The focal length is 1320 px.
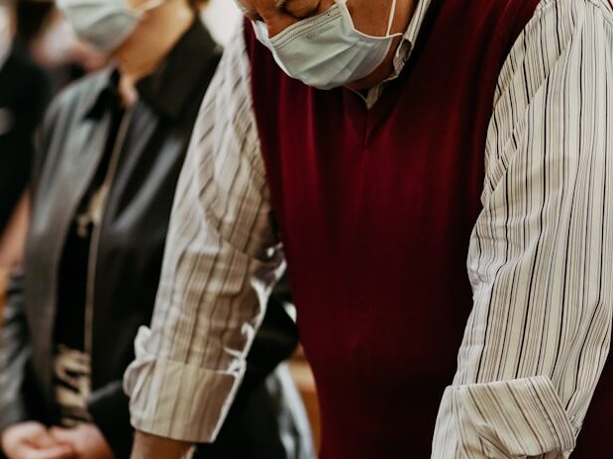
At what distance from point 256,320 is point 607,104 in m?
0.62

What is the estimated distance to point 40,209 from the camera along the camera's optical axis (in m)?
2.20

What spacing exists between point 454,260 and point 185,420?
438mm

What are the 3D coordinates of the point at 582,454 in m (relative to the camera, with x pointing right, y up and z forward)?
(0.31, -0.25, 1.49)

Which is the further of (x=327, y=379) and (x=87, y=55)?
(x=87, y=55)

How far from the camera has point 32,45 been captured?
585 centimetres

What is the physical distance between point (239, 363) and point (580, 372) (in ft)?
1.86

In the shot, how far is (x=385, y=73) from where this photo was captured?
5.06 feet

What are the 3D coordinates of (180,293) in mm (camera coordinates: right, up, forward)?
(-165, -84, 1728)

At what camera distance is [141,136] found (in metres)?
2.06

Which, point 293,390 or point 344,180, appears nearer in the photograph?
point 344,180

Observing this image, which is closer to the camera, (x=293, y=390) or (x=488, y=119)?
(x=488, y=119)

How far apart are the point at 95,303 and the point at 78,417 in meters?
0.21

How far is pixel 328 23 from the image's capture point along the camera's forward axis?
4.76 feet

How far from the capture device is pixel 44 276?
82.7 inches

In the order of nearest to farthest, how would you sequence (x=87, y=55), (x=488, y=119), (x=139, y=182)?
(x=488, y=119), (x=139, y=182), (x=87, y=55)

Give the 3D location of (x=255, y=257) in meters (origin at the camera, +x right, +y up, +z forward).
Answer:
(-0.07, -0.04, 1.74)

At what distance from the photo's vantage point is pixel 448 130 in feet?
4.81

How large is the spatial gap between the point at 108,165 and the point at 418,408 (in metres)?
0.78

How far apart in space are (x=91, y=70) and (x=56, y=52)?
32.9 inches

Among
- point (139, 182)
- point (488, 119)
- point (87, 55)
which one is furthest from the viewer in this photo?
point (87, 55)

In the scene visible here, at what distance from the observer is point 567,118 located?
4.44 feet

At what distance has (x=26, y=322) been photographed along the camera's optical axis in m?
2.27
